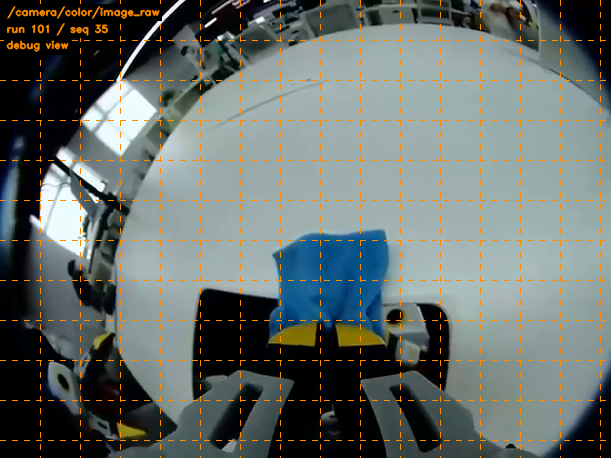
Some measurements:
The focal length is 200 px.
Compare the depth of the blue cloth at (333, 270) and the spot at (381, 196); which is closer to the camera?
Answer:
the blue cloth at (333, 270)
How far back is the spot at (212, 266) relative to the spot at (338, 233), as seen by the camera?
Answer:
0.041 metres
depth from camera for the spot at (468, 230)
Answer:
0.122 metres
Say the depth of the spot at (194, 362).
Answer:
0.159 metres
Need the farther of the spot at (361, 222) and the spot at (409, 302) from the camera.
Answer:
the spot at (361, 222)
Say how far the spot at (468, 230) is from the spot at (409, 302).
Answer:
0.073 metres
